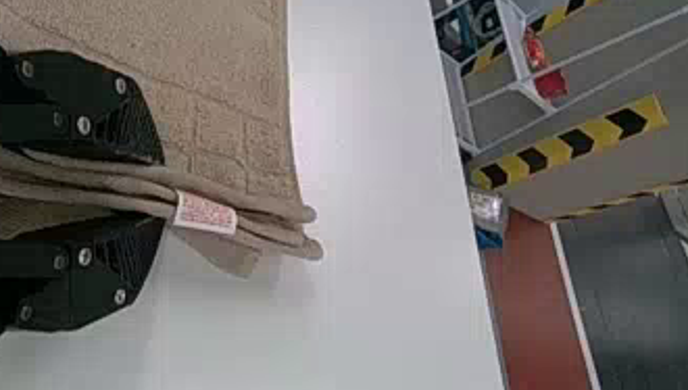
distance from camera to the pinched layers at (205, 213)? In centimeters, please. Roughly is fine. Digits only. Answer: 22
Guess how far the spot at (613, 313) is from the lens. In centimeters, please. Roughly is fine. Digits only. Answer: 313
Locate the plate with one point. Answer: plate not found
